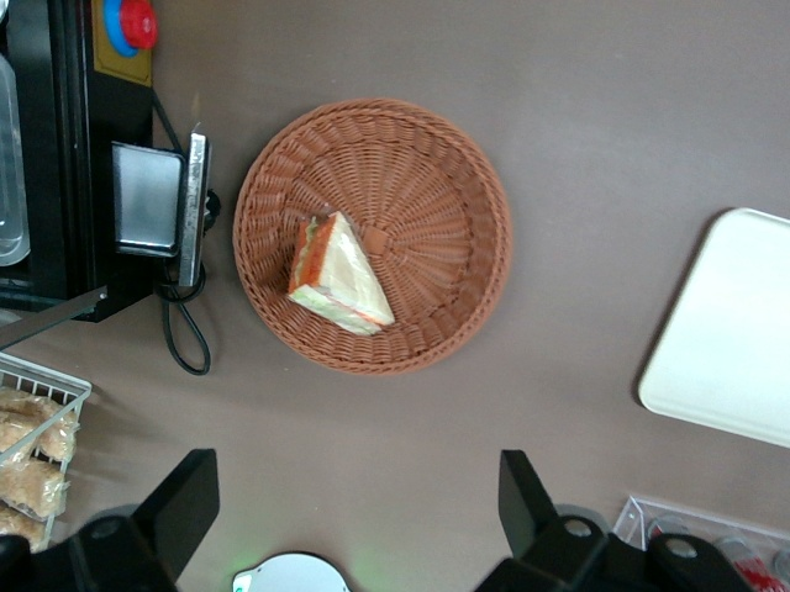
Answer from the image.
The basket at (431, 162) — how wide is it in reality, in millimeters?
about 292 millimeters
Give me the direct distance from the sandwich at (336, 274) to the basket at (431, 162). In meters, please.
about 0.166 meters
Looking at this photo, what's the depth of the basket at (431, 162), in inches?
about 20.3 inches
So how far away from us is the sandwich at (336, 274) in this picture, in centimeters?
about 46.1 centimeters
